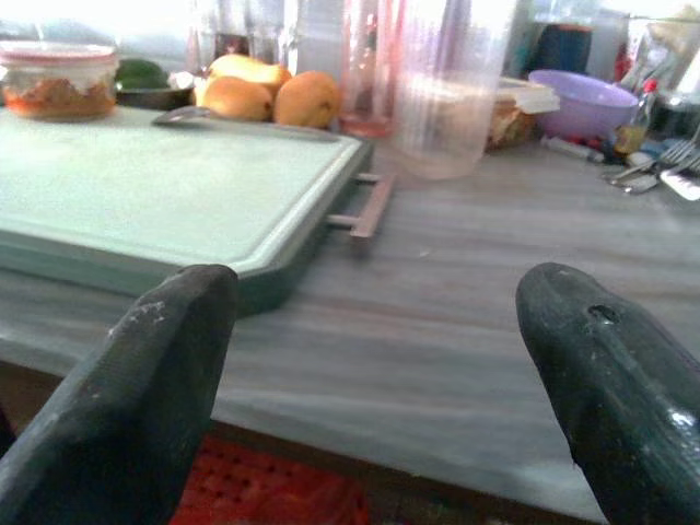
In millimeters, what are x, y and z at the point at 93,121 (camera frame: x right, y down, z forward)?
(-254, -136, 433)

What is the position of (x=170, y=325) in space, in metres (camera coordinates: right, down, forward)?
(-0.028, 0.010, 0.069)

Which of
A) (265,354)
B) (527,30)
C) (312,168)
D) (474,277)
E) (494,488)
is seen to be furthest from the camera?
(527,30)

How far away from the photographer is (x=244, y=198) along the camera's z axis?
0.294m

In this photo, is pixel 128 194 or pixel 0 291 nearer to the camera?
pixel 0 291

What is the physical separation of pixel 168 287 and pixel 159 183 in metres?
0.258

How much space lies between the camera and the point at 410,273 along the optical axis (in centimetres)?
26.7

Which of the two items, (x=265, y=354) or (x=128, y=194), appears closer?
(x=265, y=354)

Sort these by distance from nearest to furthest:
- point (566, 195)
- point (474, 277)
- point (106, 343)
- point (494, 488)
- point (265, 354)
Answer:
point (106, 343)
point (494, 488)
point (265, 354)
point (474, 277)
point (566, 195)

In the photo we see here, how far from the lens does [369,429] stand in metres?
0.169

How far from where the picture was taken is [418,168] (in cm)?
42.0

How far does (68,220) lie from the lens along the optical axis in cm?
24.7

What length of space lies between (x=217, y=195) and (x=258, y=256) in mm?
90

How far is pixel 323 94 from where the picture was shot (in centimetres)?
51.7

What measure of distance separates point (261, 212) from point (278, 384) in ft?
0.413

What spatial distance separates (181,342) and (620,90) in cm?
70.2

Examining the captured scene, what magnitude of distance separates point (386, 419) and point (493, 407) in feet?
0.148

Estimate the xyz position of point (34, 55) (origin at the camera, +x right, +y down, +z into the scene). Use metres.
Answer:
(-0.283, -0.182, 0.394)

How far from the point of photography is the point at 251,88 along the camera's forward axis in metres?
0.491

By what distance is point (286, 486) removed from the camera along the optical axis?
421mm

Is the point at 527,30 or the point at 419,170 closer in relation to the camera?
the point at 419,170

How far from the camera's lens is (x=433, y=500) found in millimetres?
173

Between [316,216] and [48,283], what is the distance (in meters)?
0.149
